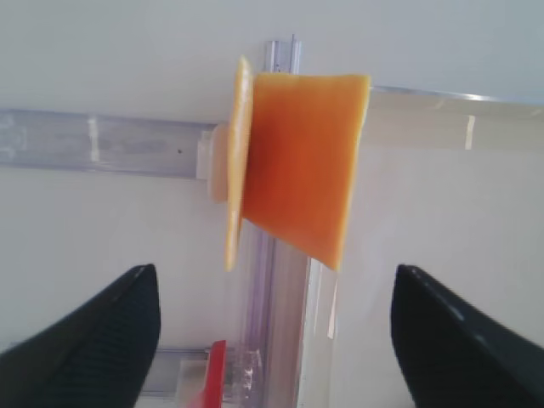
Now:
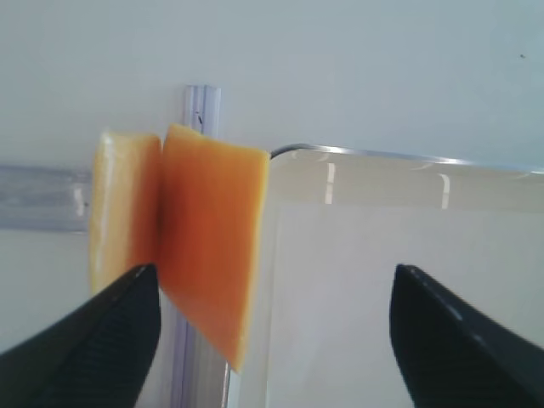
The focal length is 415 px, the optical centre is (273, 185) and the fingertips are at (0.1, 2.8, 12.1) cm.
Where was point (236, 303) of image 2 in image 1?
[334, 212]
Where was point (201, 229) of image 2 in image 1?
[296, 158]
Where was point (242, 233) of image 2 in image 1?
[341, 151]
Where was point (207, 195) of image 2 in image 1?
[304, 126]
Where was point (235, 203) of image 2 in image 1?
[335, 126]
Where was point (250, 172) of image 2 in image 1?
[351, 95]
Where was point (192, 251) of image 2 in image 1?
[286, 178]
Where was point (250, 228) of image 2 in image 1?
[350, 144]
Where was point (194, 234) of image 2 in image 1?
[288, 163]
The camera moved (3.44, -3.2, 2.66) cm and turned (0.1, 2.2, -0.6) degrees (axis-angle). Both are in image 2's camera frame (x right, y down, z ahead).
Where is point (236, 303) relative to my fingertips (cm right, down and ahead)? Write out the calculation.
Same point in image 1: (334, 212)
Lens distortion: small
Corrected for the turn = (334, 212) rotated by (-0.1, -2.2, 0.6) degrees = (318, 213)
Parallax in y = 213 - 303 = -90 px
Pixels from centre = 213 - 185 = 28 px
Depth = (focal length * move down - pixels from centre * move ahead) / parallax = (415 * (-3.2) - 28 * 2.66) / (-90) = (-1328 - 74.48) / (-90) = -1402.48 / (-90) = 15.6 cm
Right of the camera = (x - centre x) * depth / focal length = (236 - 273) * 15.6 / 415 = -1.4 cm
Down from the camera = (y - centre y) * depth / focal length = (303 - 185) * 15.6 / 415 = 4.4 cm
Offset = (right, down, depth) - fingertips = (-1.4, 4.4, 15.6) - (0.1, 2.8, 12.1) = (-1.5, 1.6, 3.5) cm
If I closed now, would that point be between the fingertips? no
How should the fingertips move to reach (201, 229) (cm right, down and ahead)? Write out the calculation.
Same point in image 1: (296, 158)
Lens distortion: small
Corrected for the turn = (296, 158) rotated by (-0.1, -2.2, 0.6) degrees = (280, 159)
Parallax in x = 280 - 201 = 79 px
Pixels from centre = 280 - 273 = 7 px
Depth = (focal length * move right - pixels from centre * move ahead) / parallax = (415 * 3.44 - 7 * 2.66) / 79 = (1427.6 - 18.62) / 79 = 1408.98 / 79 = 17.8 cm
Right of the camera = (x - centre x) * depth / focal length = (201 - 273) * 17.8 / 415 = -3.1 cm
Down from the camera = (y - centre y) * depth / focal length = (229 - 185) * 17.8 / 415 = 1.9 cm
Offset = (right, down, depth) - fingertips = (-3.1, 1.9, 17.8) - (0.1, 2.8, 12.1) = (-3.2, -0.9, 5.7) cm
If I closed now, would that point be between the fingertips? no
